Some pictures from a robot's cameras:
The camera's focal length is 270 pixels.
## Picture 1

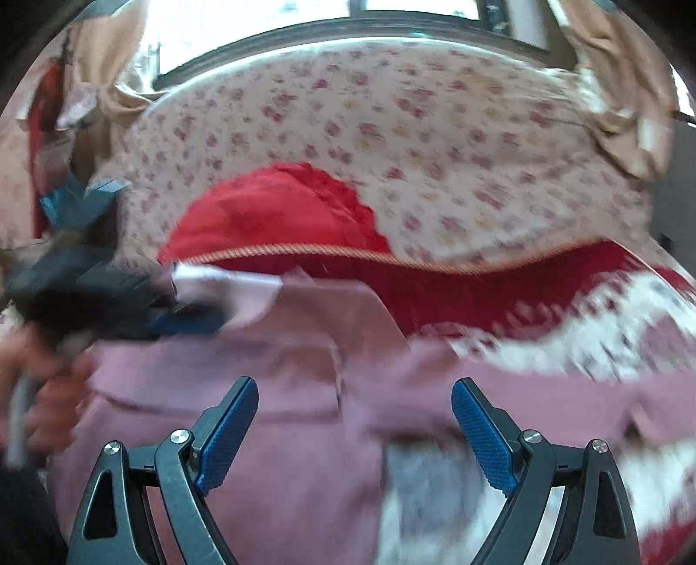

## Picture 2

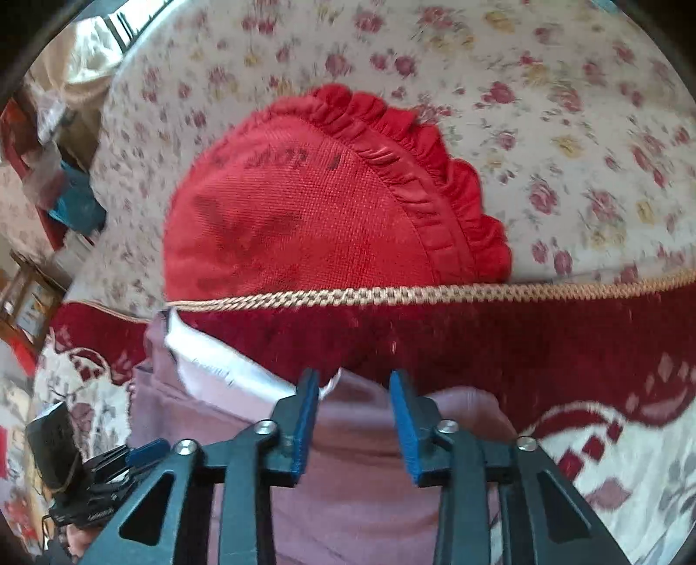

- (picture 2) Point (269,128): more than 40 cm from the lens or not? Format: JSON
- {"result": false}
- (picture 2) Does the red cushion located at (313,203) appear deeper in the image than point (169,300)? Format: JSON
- {"result": false}
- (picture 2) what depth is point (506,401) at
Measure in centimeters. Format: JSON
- {"result_cm": 15.7}
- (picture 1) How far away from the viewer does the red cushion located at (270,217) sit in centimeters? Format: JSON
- {"result_cm": 33.6}
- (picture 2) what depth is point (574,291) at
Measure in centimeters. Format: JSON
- {"result_cm": 16.1}
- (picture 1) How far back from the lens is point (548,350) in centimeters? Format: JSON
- {"result_cm": 27.9}
